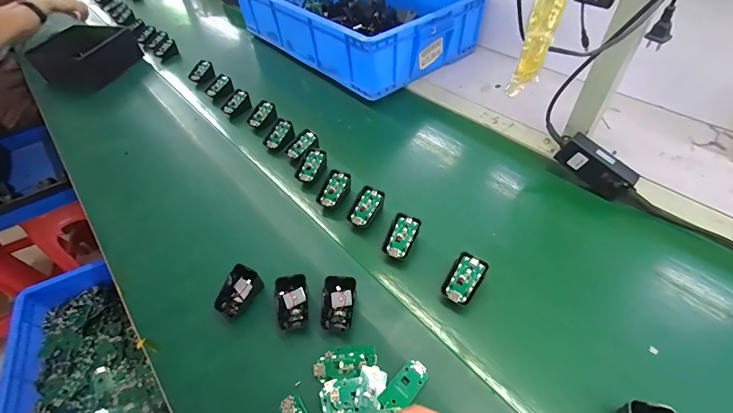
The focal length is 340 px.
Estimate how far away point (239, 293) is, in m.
0.457
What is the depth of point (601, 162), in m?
0.542
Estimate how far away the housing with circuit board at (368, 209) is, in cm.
56.9
